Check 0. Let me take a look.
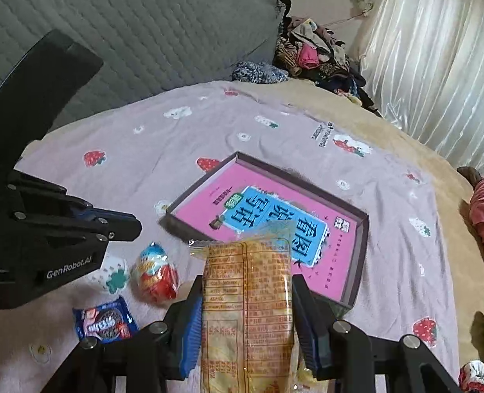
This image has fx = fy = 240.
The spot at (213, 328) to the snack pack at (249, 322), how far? 1.6 cm
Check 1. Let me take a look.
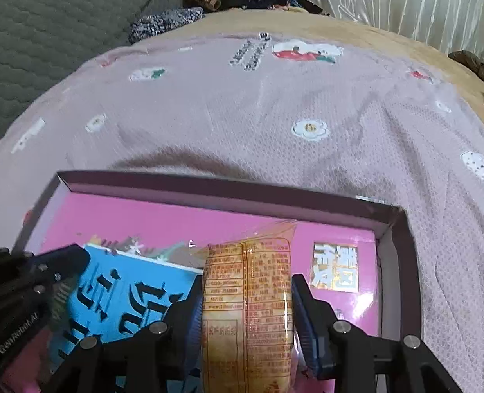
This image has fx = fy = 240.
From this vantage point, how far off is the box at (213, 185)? 16.6 cm
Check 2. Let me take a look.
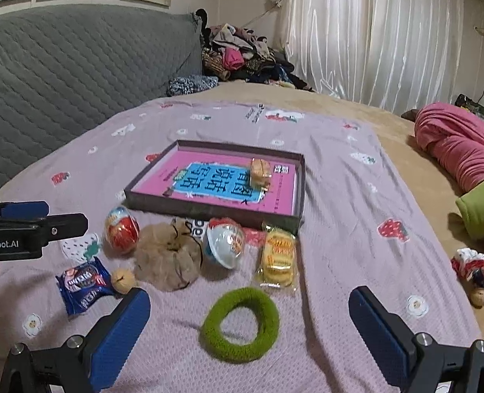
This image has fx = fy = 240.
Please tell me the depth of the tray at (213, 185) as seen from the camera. 45.5 cm
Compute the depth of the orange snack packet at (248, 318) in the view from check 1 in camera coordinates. 8.7 cm
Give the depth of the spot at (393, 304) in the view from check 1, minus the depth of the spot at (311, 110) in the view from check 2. -90.9 cm
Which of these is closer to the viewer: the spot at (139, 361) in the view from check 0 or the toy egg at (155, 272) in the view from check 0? The spot at (139, 361) in the view from check 0
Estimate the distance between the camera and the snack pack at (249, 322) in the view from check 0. 8.6 cm
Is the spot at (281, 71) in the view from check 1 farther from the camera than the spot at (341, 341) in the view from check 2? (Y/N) Y
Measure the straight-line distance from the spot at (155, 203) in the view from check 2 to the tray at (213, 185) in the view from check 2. 12.0 cm
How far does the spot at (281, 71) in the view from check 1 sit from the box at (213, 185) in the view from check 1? 25.2 cm
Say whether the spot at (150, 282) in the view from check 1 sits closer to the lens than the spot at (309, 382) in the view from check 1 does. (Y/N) N
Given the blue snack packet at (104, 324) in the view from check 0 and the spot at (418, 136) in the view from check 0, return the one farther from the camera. The spot at (418, 136) in the view from check 0
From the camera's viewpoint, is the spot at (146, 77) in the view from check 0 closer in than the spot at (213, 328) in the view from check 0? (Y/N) N
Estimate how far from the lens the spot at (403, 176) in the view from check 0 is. 67.3 cm
